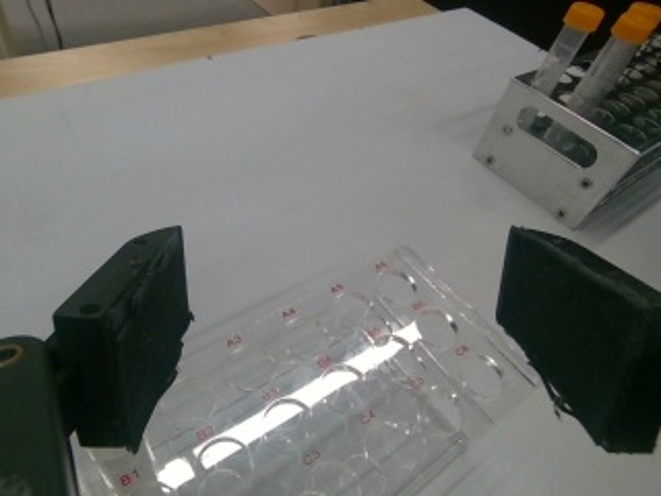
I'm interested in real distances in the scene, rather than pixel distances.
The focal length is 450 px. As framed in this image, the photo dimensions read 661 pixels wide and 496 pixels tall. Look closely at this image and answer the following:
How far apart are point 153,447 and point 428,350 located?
0.341 feet

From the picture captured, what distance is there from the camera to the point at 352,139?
0.382m

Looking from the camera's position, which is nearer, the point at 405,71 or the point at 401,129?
the point at 401,129

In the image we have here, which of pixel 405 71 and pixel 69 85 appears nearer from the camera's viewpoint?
pixel 69 85

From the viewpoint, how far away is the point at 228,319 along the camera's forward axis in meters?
0.247

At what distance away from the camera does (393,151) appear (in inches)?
15.00

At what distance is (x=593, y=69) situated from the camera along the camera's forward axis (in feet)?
1.083

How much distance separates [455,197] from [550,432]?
17.8 centimetres

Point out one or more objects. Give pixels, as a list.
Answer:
- clear plastic well plate (323, 381)

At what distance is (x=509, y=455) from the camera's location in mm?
227

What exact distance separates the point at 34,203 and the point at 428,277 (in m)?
0.248

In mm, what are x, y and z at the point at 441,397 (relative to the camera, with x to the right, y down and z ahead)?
(40, 54, 166)

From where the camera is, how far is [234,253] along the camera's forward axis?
0.279 metres

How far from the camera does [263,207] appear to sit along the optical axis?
0.310 meters

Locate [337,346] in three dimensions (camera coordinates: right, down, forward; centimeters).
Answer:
(0.2, 3.7, 17.0)

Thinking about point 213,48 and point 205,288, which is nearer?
point 205,288

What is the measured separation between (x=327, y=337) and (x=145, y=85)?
317mm

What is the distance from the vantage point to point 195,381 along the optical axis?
0.148 m
